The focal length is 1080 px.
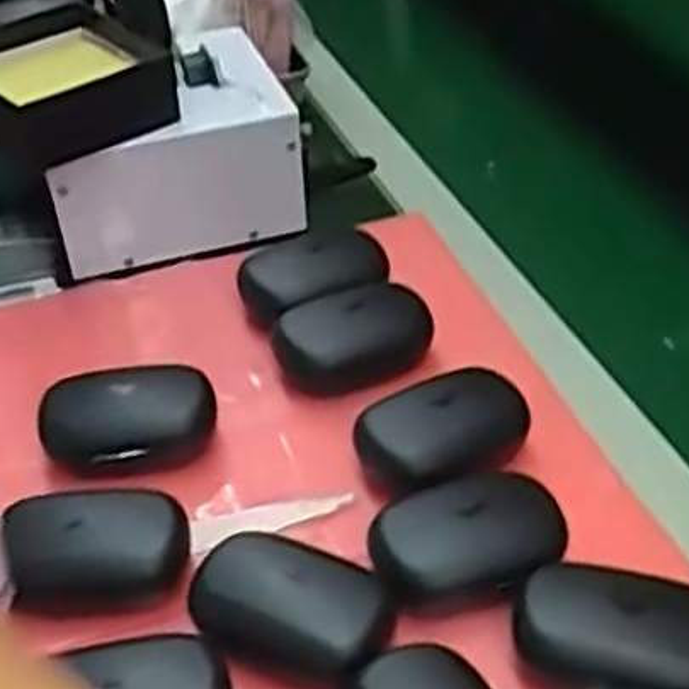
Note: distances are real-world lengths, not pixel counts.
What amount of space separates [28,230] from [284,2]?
24.9cm

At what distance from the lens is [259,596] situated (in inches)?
17.29

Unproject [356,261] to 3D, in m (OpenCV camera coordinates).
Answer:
(0.007, -0.047, 0.637)

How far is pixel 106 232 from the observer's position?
69.2 cm

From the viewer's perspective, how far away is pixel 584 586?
1.433ft

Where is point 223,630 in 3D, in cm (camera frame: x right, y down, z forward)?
(-4.9, 11.7, 43.1)

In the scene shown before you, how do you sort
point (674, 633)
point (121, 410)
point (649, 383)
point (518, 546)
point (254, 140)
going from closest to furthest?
point (674, 633) → point (518, 546) → point (121, 410) → point (254, 140) → point (649, 383)

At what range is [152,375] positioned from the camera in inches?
22.02

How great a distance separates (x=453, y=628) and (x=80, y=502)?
0.572ft

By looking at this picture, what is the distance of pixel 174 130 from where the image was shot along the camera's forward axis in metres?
0.662

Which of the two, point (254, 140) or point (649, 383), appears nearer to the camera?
point (254, 140)

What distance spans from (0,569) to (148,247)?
0.369 meters

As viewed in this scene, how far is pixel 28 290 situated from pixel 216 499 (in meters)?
0.225

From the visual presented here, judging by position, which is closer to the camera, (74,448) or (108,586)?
(108,586)

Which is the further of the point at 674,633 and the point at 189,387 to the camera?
the point at 189,387

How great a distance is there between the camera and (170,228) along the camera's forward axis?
0.703 metres

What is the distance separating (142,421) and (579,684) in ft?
0.800

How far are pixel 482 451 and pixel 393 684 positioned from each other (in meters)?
0.154

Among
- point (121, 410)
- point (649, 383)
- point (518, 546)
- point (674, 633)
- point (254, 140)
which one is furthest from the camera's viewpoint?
point (649, 383)

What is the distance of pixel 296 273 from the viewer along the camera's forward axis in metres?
0.631

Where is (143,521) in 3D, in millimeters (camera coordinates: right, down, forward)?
(-90, 80, 483)

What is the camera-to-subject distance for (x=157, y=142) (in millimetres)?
658

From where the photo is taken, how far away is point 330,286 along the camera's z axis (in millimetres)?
615
